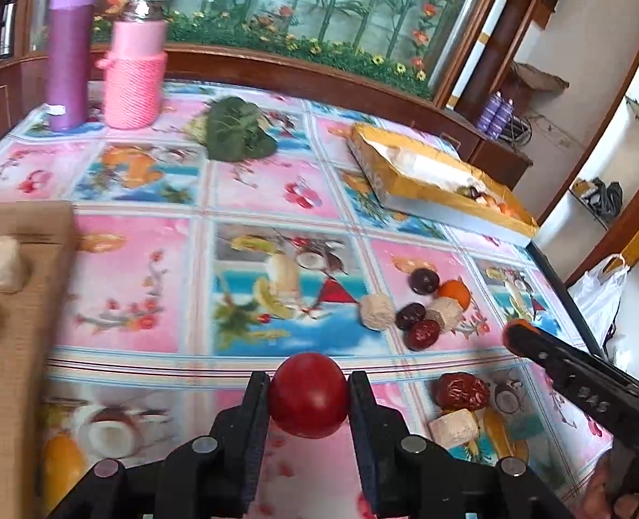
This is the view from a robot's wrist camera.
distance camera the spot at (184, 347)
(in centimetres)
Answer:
Its depth is about 18.6 centimetres.
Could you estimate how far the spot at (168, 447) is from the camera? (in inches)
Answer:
5.4 inches or so.
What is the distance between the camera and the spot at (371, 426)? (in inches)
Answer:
Depth: 3.2 inches.
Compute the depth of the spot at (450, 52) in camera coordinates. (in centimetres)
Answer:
That's 122.6 centimetres.
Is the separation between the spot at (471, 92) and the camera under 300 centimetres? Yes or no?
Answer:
yes
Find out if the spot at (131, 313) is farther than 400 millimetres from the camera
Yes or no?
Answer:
no
